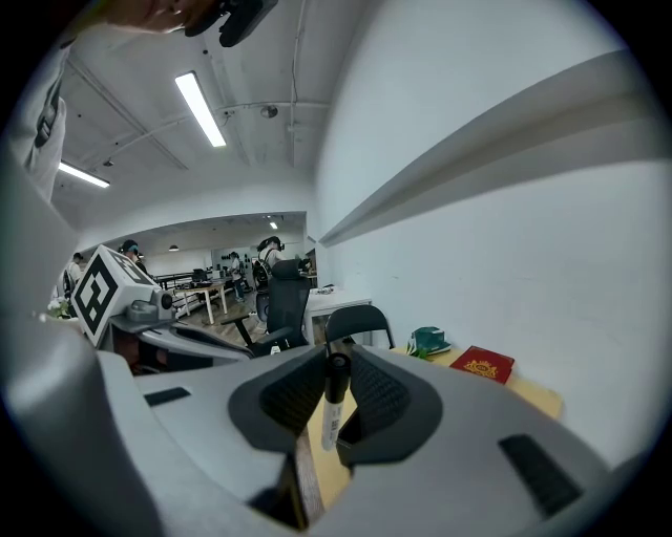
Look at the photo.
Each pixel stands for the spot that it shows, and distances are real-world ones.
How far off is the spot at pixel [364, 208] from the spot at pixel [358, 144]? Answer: Around 46.7 centimetres.
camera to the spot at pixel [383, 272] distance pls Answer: Around 113.7 centimetres.
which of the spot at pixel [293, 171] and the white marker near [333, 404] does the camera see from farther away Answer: The spot at pixel [293, 171].
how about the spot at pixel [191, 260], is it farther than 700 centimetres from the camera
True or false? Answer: False.
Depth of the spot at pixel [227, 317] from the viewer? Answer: Around 323.2 centimetres.
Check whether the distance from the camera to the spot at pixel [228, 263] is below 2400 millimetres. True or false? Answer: False.
